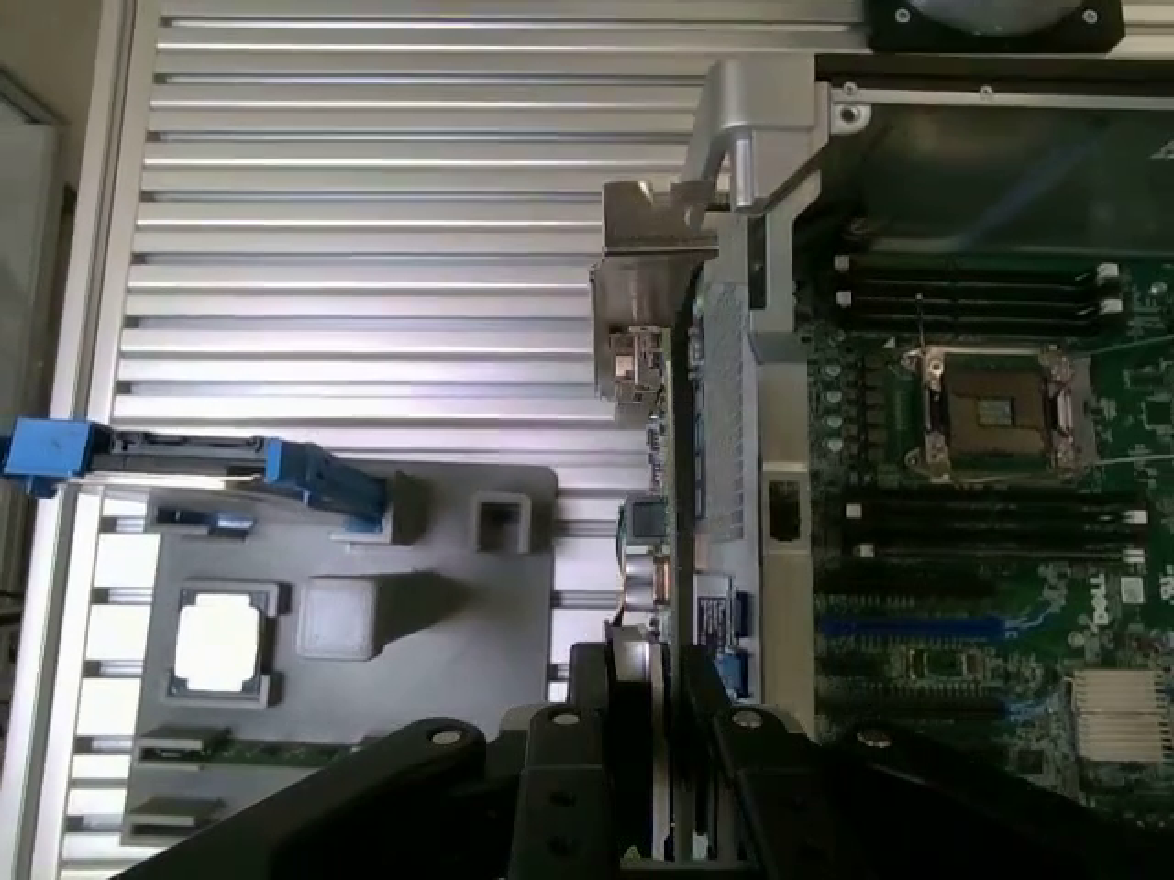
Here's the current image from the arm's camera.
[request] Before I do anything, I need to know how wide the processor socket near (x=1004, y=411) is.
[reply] Roughly 4 in
